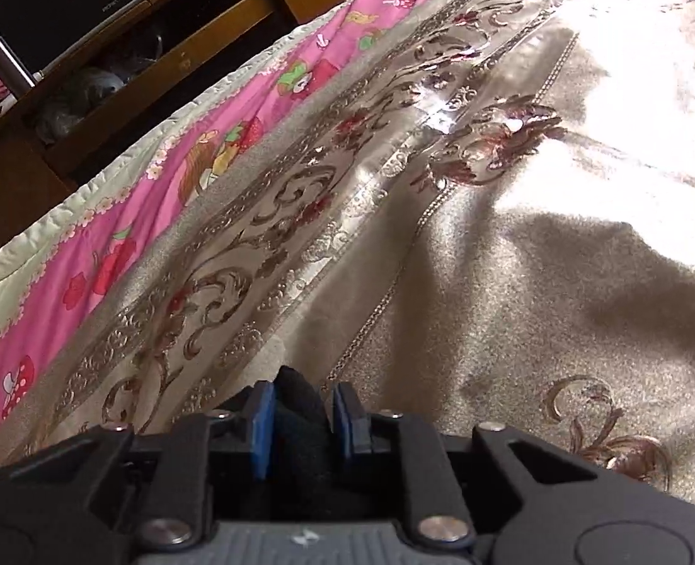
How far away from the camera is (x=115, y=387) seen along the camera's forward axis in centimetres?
25.1

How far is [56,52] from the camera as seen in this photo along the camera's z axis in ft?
3.183

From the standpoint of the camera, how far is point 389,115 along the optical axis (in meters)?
0.306

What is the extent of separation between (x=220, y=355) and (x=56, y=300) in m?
0.235

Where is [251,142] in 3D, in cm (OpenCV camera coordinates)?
(-8.1, -11.9, 38.5)

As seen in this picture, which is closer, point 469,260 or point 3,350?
point 469,260

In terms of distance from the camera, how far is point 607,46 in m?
0.263

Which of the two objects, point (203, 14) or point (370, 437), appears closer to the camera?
point (370, 437)

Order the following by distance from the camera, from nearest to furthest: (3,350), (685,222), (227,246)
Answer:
(685,222) < (227,246) < (3,350)

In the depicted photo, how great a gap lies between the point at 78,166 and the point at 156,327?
2.523ft

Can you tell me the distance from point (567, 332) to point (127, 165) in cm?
49.6

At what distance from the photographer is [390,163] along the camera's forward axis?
269 millimetres

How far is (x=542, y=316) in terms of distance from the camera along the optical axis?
0.535 ft

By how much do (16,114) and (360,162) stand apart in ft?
2.812

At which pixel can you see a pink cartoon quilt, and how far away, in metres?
(135, 236), 0.367 metres

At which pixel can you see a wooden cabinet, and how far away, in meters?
(184, 23), 0.948 meters

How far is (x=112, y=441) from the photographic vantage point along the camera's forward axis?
74mm

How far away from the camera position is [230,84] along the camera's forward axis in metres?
0.584

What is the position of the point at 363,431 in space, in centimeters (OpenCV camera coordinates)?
(0.4, 3.2, 9.9)
